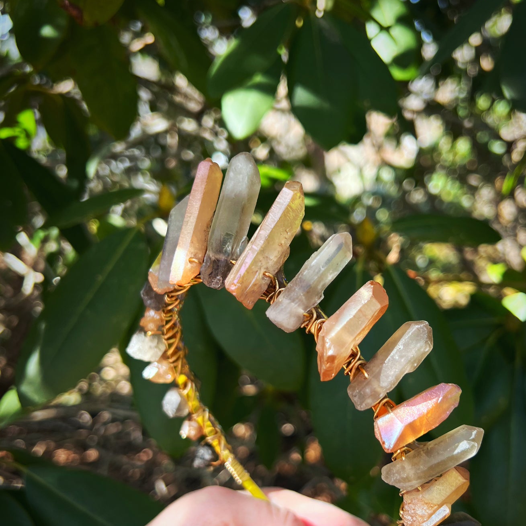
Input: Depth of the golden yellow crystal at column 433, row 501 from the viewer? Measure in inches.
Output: 10.0 in
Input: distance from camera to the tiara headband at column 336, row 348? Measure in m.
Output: 0.246 m
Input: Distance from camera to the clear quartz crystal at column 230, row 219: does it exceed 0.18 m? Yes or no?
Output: yes
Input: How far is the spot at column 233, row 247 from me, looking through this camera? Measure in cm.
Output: 26.0 cm
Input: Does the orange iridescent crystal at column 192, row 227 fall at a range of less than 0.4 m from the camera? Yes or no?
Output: yes
